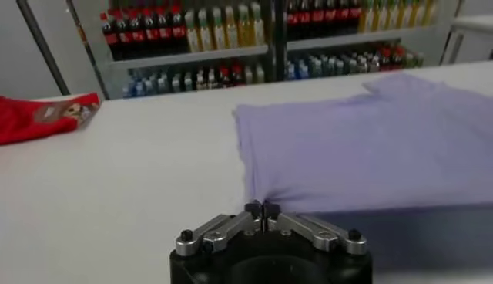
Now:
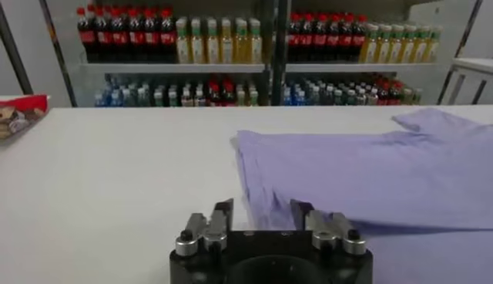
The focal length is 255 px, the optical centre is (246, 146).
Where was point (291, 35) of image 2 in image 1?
[290, 14]
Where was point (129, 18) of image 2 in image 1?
[143, 17]
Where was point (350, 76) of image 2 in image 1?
[352, 47]
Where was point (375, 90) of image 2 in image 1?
[377, 58]
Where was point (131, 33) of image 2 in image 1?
[147, 31]
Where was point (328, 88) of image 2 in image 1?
[330, 61]
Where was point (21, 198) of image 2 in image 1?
[102, 158]
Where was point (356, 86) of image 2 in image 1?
[358, 56]
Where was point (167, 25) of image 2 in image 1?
[177, 19]
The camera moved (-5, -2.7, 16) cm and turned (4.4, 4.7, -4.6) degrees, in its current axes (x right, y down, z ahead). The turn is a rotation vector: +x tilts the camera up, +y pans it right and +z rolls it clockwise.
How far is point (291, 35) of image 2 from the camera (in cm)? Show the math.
Match in image 1: (290, 14)
Lens distortion: small
Without the rotation = (290, 14) rotated by (-4.4, -4.7, 4.6) degrees = (277, 42)
Disparity in x = 277 - 291 = -14 px
Pixels from centre = 277 - 246 = 31 px
Depth = (focal length × move right - pixels from centre × move ahead) / disparity = (255 × (-5) - 31 × 16) / (-14) = (-1275 - 496) / (-14) = -1771 / (-14) = 126.5 cm
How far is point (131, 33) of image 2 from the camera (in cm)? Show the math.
Match in image 1: (147, 31)
Lens distortion: small
Without the rotation = (147, 31) rotated by (-4.4, -4.7, 4.6) degrees = (135, 42)
Disparity in y = 42 - 33 = 9 px, too small to triangulate
Depth by eye ≈ 116.2 cm
